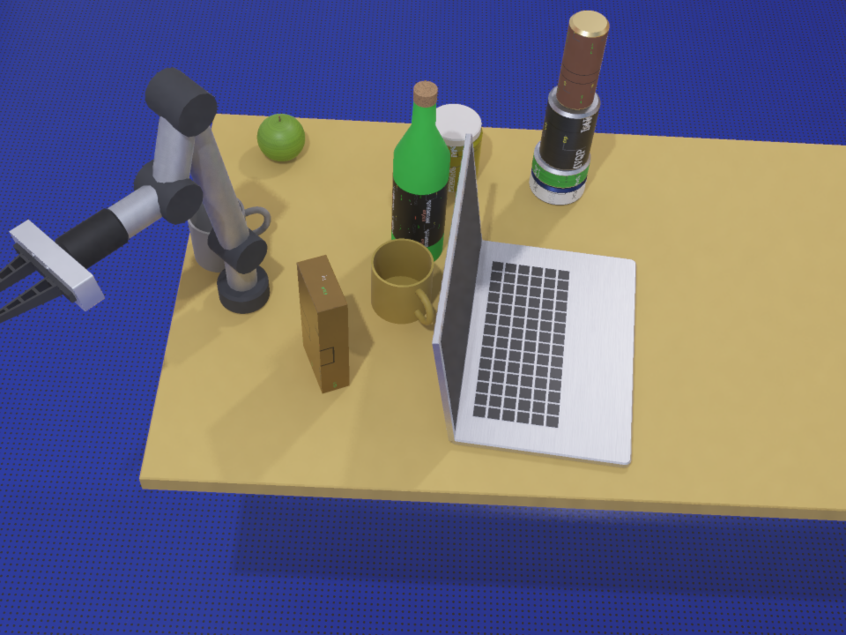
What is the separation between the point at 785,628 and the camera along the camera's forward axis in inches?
81.82

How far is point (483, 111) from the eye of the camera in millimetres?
2887

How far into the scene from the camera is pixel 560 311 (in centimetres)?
154.2

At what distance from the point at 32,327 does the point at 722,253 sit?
4.983 ft

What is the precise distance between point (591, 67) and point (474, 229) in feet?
0.87

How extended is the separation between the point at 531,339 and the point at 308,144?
499mm

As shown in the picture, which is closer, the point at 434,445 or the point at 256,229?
the point at 434,445

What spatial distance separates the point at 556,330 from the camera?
1521 mm

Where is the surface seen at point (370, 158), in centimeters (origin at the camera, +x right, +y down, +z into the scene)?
(-8.2, -24.7, 172.2)

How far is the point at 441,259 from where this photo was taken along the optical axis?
160.5 centimetres

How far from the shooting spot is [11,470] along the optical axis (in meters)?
2.21

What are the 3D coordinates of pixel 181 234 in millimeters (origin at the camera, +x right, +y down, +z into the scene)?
(-565, -195, 2596)

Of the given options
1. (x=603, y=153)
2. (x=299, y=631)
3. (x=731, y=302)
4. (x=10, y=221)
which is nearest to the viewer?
(x=731, y=302)

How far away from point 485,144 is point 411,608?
886mm

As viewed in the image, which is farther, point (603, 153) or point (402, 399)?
point (603, 153)

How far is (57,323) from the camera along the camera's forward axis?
7.968 ft

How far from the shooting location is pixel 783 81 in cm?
300.6

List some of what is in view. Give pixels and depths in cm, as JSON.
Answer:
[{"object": "can", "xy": [582, 59], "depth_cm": 146.7}, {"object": "mug", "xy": [402, 271], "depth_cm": 156.9}]
